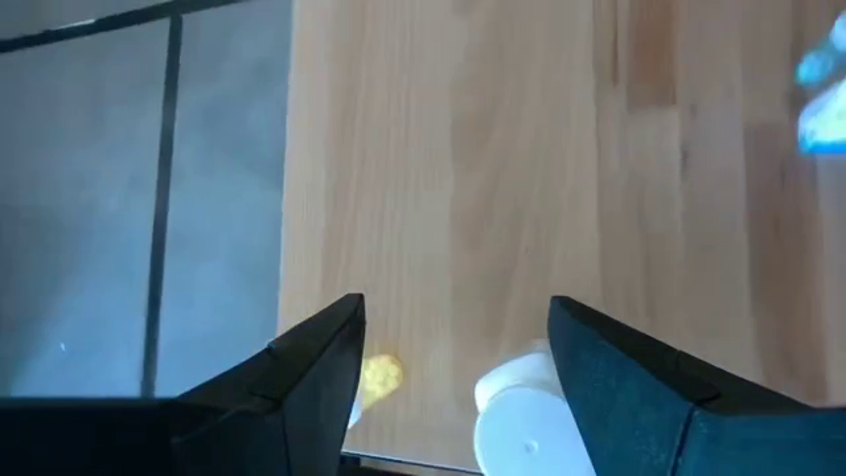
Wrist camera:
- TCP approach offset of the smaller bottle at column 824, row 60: 24.4 cm.
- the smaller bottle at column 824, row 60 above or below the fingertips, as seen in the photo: Above.
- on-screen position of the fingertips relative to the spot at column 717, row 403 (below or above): Above.
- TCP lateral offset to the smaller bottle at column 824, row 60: Right by 28.2 cm.
